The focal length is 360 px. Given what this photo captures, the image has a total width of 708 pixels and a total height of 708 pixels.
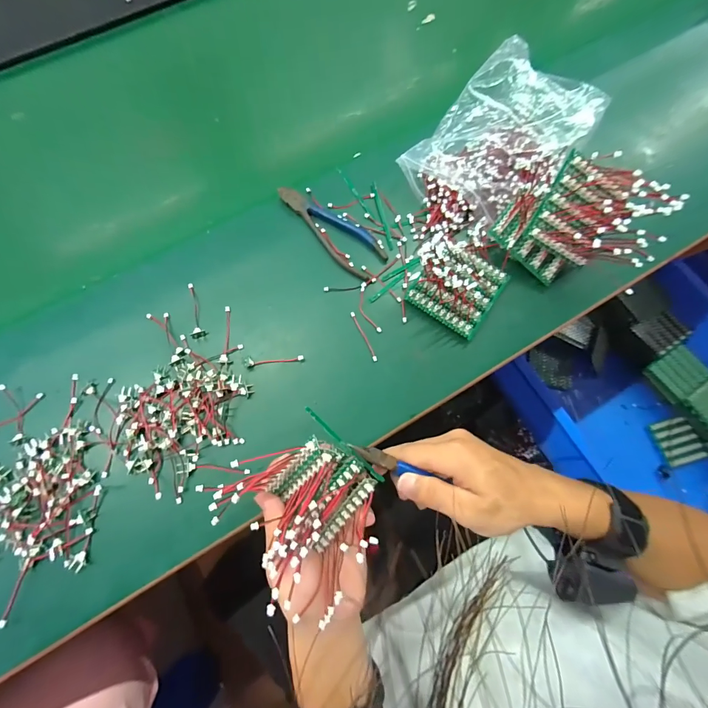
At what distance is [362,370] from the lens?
0.374 meters

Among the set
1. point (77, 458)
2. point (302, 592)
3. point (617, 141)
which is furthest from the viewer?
point (617, 141)

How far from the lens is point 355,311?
38.6 centimetres

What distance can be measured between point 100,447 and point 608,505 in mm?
448

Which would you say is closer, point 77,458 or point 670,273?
point 77,458

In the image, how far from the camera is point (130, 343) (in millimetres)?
376

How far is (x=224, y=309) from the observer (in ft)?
1.273

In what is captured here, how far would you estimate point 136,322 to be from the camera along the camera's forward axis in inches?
15.07

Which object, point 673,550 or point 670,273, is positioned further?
point 670,273

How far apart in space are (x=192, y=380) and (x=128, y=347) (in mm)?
85

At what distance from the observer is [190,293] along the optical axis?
1.282ft

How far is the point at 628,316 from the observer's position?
0.736 meters

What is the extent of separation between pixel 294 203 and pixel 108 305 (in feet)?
0.764

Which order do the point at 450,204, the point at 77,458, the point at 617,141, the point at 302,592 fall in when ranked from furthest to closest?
1. the point at 617,141
2. the point at 450,204
3. the point at 77,458
4. the point at 302,592

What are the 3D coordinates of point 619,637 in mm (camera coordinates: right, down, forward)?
(206, 220, 285)

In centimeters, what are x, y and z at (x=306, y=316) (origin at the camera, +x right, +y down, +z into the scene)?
(-5.1, -4.0, 38.7)

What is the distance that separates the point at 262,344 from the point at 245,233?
13.4cm

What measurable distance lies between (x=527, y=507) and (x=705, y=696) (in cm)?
14.0

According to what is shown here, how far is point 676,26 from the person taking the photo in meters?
0.498

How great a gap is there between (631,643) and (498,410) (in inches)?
18.87

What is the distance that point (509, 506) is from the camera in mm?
265

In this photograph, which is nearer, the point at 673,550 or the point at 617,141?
the point at 673,550

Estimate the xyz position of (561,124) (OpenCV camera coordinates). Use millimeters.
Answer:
(250, -277, 439)
